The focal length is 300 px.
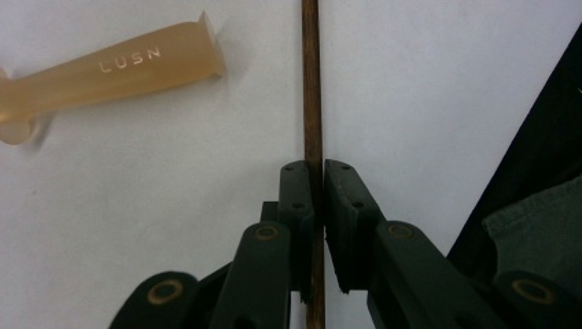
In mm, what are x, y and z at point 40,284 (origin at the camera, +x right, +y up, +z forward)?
(-90, -44, 107)

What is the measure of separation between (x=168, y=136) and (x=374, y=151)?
0.077 meters

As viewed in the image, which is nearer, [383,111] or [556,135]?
[383,111]

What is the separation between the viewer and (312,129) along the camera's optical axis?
0.110 m

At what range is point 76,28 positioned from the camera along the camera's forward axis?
0.106m

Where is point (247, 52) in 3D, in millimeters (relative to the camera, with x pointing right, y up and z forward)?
(-15, 41, 110)

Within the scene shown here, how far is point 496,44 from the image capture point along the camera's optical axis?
0.115 meters

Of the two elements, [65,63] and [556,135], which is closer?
[65,63]

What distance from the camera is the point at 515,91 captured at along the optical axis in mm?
116

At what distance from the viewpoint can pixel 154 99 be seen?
0.354 feet

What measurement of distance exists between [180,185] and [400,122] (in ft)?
0.281

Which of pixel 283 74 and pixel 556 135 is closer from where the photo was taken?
pixel 283 74

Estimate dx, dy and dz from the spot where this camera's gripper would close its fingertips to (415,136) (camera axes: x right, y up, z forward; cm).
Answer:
(3.7, 1.7, 0.1)

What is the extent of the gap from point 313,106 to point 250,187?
3.8 cm

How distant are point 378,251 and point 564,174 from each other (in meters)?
0.176

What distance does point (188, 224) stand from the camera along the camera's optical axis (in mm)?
109

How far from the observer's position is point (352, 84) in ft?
0.367

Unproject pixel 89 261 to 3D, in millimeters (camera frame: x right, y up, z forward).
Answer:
(-73, -35, 108)

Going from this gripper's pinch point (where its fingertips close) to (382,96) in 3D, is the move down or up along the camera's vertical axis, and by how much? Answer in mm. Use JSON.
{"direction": "up", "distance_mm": 32}

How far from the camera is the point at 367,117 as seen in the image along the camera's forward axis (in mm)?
112

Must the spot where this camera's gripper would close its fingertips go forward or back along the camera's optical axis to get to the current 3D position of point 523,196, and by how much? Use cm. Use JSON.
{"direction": "forward", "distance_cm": 6.1}

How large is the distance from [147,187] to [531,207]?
20.2 centimetres

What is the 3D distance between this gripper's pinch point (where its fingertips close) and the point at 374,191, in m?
0.022

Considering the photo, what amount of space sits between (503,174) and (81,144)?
8.15 inches

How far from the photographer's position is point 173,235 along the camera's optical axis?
0.358 feet
